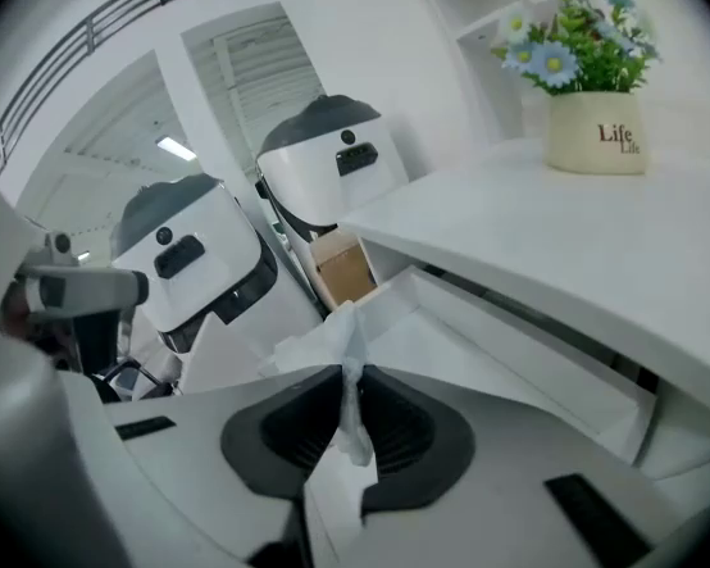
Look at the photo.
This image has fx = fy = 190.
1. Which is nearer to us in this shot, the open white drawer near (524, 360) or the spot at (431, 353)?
The open white drawer near (524, 360)
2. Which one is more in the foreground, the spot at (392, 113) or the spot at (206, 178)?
The spot at (206, 178)
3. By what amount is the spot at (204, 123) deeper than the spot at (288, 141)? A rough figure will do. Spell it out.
Twelve inches
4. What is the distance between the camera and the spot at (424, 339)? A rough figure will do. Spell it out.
Twelve inches
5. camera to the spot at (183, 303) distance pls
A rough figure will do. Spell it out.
Twenty inches
